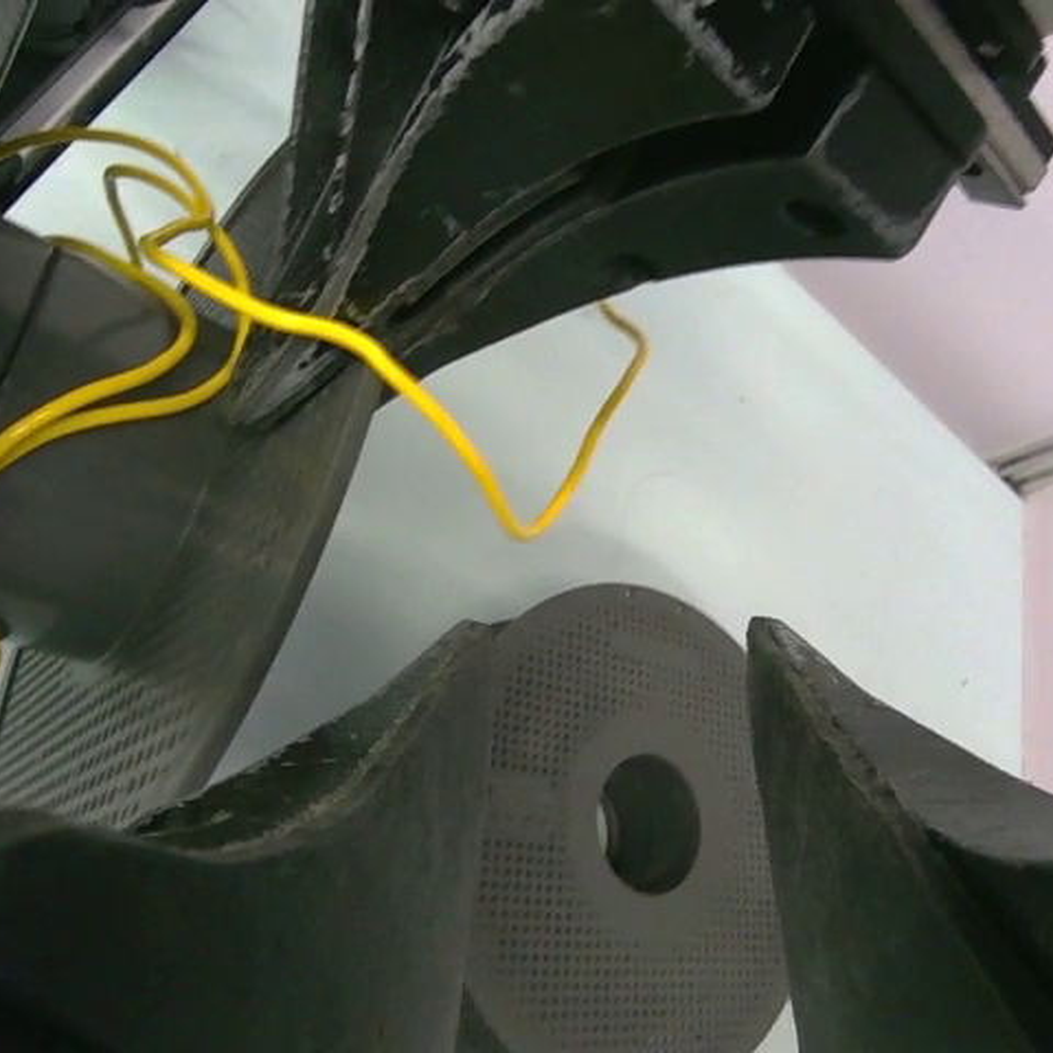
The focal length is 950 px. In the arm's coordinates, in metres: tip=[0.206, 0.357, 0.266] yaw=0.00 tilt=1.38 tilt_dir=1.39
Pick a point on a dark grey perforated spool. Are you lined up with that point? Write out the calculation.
Dark grey perforated spool: at (610, 966)
Going straight down, the gripper lands at: (140, 808)
Error right in the image ≈ 0.153 m
Error up in the image ≈ -0.050 m
Image right, in the arm's axes = (cos(yaw), sin(yaw)) = (cos(0.00), sin(0.00)) = (1.000, 0.000)
Image up, in the arm's axes = (-sin(yaw), cos(yaw)) = (0.000, 1.000)
Move = error right * image right + error up * image up = 0.153 * (1.000, 0.000) + (-0.050) * (0.000, 1.000) = (0.153, -0.050) m
New position = tip + move = (0.206, 0.357) + (0.153, -0.050) = (0.359, 0.307) m
Distance to move = sqrt(0.153^2 + (-0.050)^2) = 0.161 m
Lined up (within 0.02 m)? 0.161 >= 0.02, so no
